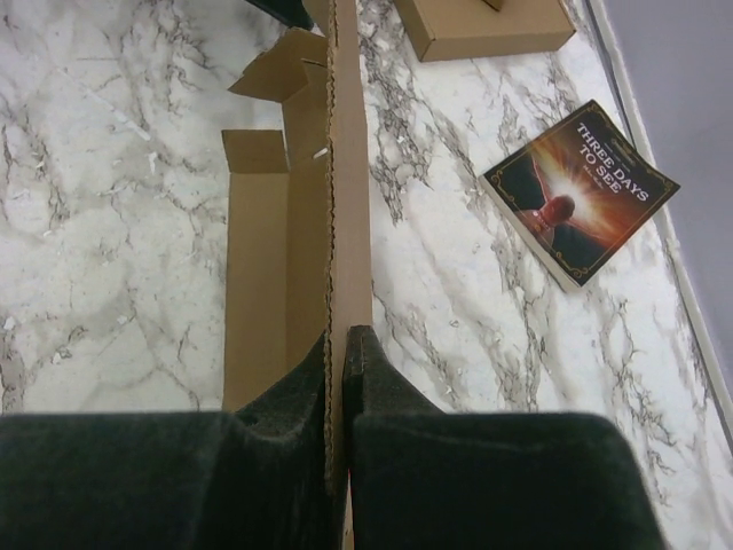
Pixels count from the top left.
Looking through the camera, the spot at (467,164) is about 45.5 centimeters away.
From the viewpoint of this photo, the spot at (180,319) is 33.2 centimeters away.
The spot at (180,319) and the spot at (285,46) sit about 20.3 centimeters from each other.
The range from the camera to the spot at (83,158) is 34.3 centimeters.
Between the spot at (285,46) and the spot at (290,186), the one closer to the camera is the spot at (285,46).
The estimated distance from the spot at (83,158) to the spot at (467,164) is 34.0 centimeters.
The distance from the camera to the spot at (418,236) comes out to 41.4 centimeters.
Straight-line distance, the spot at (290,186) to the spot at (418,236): 12.6 centimeters.
